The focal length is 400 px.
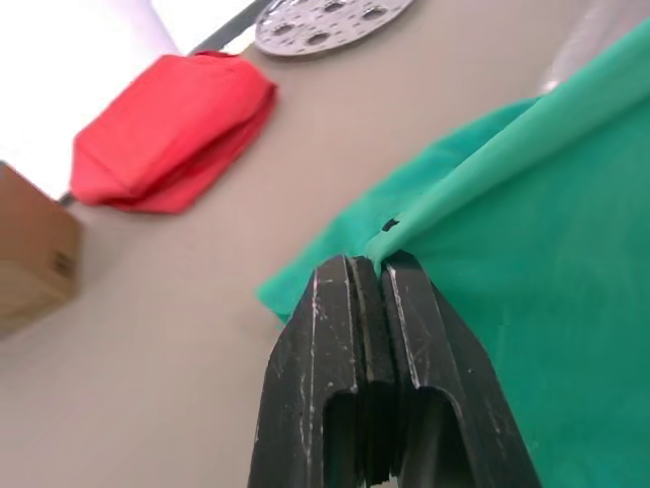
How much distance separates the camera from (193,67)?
18.07 inches

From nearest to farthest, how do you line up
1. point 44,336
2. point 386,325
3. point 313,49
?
point 386,325 < point 44,336 < point 313,49

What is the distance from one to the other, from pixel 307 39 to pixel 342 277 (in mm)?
469

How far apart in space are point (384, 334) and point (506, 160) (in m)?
0.047

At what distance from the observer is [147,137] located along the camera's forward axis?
40.1 cm

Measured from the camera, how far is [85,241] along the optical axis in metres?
0.390

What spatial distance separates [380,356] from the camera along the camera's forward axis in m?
0.062

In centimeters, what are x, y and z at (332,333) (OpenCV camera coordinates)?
(0.1, 1.4, 6.2)

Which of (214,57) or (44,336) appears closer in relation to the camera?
(44,336)

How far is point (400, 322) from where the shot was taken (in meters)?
0.066

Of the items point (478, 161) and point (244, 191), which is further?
point (244, 191)

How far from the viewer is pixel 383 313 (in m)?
0.070

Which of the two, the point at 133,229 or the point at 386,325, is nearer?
the point at 386,325

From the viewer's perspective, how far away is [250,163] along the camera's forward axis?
37.4 centimetres

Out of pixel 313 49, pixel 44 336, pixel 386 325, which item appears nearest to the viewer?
pixel 386 325

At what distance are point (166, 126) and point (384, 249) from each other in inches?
14.80

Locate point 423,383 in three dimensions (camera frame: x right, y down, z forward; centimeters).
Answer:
(1.3, 2.0, 5.6)

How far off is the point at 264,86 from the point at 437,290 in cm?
38.7

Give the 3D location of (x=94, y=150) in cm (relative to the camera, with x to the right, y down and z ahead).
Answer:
(-25.1, -9.9, 43.0)

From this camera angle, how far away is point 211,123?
38.1cm

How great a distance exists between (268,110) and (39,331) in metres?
0.290

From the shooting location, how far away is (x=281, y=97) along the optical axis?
42.7cm

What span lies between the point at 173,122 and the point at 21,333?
9.20 inches
